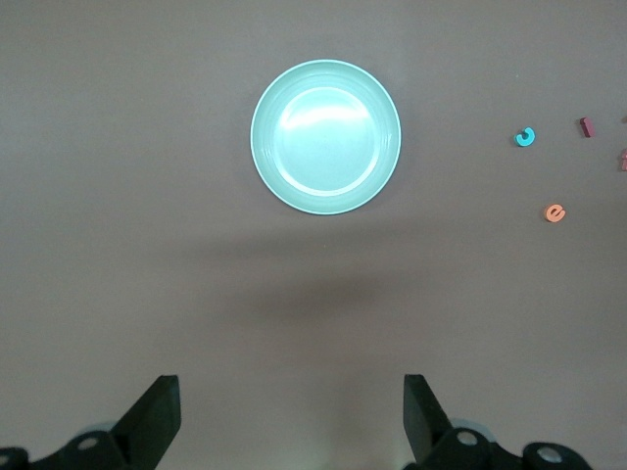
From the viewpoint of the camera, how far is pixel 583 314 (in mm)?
582

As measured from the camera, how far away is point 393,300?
57.2 cm

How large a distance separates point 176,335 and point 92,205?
22.6cm

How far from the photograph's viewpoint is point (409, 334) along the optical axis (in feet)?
1.917

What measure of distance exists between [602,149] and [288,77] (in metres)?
0.447

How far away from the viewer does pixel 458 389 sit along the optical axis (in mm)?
606

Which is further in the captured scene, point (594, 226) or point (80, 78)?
point (594, 226)

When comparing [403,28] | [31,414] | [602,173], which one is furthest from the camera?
[31,414]

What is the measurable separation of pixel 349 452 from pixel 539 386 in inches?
12.93

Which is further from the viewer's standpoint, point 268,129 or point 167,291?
point 167,291

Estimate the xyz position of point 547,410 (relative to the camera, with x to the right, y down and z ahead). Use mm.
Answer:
(379, 282, 618)

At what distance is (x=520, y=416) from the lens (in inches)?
24.39

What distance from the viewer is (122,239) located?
54.6cm

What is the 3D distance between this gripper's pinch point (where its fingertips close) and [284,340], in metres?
0.431

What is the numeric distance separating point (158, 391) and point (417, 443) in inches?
3.60

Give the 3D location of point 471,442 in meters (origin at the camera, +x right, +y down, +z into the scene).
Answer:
(0.042, 0.055, 0.101)

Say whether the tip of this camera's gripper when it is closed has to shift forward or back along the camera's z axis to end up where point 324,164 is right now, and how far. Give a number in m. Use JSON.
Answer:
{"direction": "forward", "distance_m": 0.359}

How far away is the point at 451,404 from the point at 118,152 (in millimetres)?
634

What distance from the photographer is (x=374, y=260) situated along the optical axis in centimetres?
55.8

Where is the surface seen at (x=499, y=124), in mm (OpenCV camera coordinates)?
(251, -157, 518)

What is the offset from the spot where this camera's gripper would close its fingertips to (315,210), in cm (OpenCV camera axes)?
(0.9, -10.2, 35.5)

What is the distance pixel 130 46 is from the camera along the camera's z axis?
490 millimetres

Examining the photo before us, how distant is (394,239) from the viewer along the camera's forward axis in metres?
0.552

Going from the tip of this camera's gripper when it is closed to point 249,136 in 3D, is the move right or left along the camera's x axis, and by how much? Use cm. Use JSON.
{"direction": "left", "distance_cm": 8.1}

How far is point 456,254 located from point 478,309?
98 mm

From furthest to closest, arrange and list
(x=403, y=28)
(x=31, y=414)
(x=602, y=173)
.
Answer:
(x=31, y=414) > (x=602, y=173) > (x=403, y=28)
